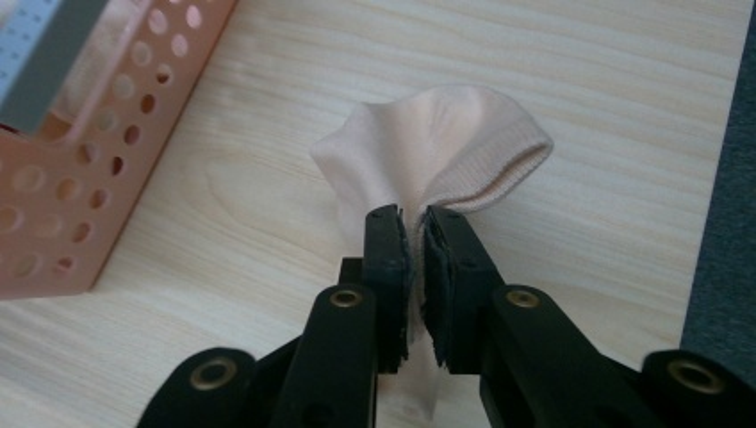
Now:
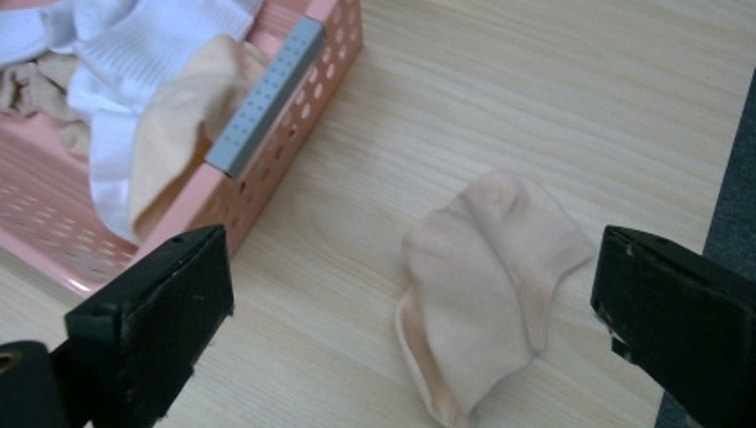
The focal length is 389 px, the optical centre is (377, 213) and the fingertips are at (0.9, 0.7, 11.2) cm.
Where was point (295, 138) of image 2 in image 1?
[171, 83]
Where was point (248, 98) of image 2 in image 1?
[17, 6]
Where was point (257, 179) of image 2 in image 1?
[115, 140]
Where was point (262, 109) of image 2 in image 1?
[42, 20]
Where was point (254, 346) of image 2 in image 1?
[148, 355]
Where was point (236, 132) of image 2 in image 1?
[3, 59]
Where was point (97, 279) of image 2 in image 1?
out of view
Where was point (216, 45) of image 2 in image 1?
out of view
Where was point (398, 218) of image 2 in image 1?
[316, 172]
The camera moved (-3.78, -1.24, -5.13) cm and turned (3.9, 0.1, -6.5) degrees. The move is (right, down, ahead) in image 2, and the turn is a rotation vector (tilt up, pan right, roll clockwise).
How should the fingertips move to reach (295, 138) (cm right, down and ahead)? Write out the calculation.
Match in image 1: (171, 83)
Lens distortion: small
Without the rotation = (171, 83) rotated by (-3.9, -0.1, 6.5) degrees = (189, 90)
Shift in x = 189 - 295 = -106 px
Pixels from centre = 189 - 377 = -188 px
Depth = (focal length * move right - pixels from centre * move ahead) / shift = (389 * (-3.78) - (-188) * (-5.13)) / (-106) = (-1470.42 - 964.44) / (-106) = -2434.86 / (-106) = 23.0 cm
Right of the camera = (x - centre x) * depth / focal length = (295 - 377) * 23.0 / 389 = -4.8 cm
Down from the camera = (y - centre y) * depth / focal length = (138 - 213) * 23.0 / 389 = -4.4 cm
From the fingertips = (right, down, depth) - fingertips = (-4.8, -4.4, 23.0) - (0.9, 0.7, 11.2) = (-5.7, -5.1, 11.8) cm
Would the fingertips close on that exact spot? no
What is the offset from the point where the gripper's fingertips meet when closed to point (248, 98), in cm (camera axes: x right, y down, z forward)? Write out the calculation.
Match in image 1: (17, 6)
Lens distortion: small
Without the rotation = (17, 6) rotated by (-3.9, -0.1, 6.5) degrees = (52, 1)
Shift in x = 52 - 248 = -196 px
Pixels from centre = 52 - 377 = -325 px
Depth = (focal length * move right - pixels from centre * move ahead) / shift = (389 * (-3.78) - (-325) * (-5.13)) / (-196) = (-1470.42 - 1667.25) / (-196) = -3137.67 / (-196) = 16.0 cm
Right of the camera = (x - centre x) * depth / focal length = (248 - 377) * 16.0 / 389 = -5.3 cm
Down from the camera = (y - centre y) * depth / focal length = (98 - 213) * 16.0 / 389 = -4.7 cm
From the fingertips = (right, down, depth) - fingertips = (-5.3, -4.7, 16.0) - (0.9, 0.7, 11.2) = (-6.2, -5.4, 4.8) cm
Would the fingertips close on that exact spot? no
